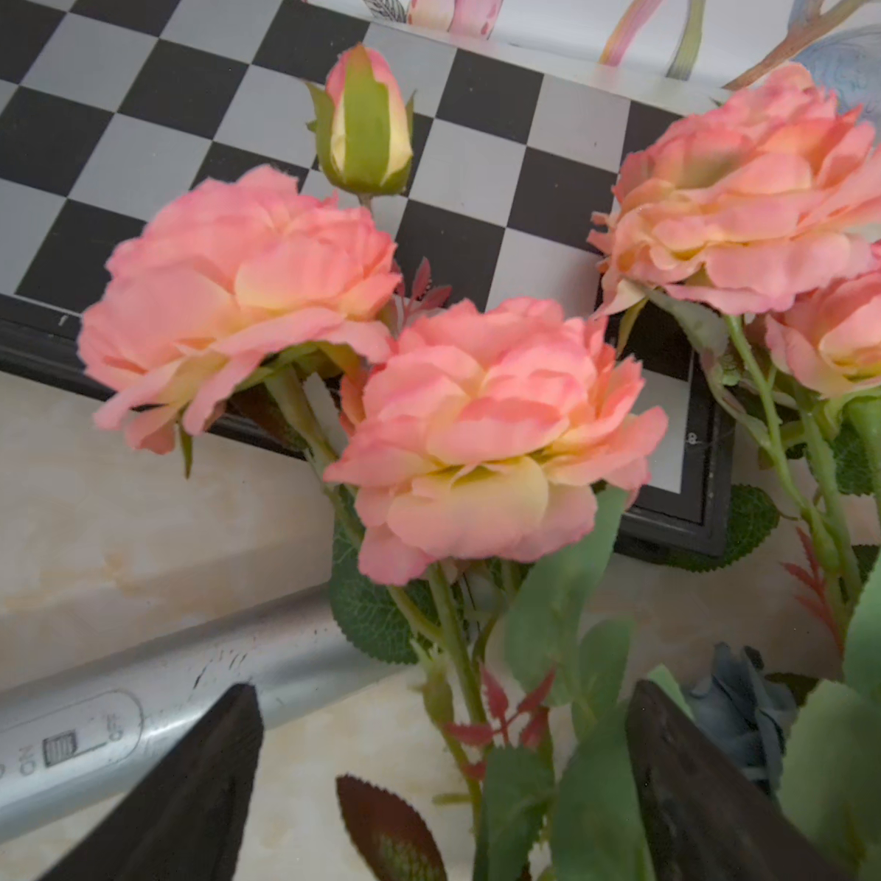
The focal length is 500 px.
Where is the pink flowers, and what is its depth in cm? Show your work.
Pixel: (488, 439)
Edge pixels: (358, 488), (641, 372)
Size in pixels = √((641 - 358)² + (488 - 372)²) = 306 px
Real size ≈ 6.1 cm
Distance from the camera = focal length × real size / size in pixels = 500 × 6.1 / 306 = 10.0 cm
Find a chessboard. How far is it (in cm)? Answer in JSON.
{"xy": [126, 152], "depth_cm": 17.0}
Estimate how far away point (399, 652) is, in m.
0.134
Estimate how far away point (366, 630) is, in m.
0.135
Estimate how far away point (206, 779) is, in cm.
7.6
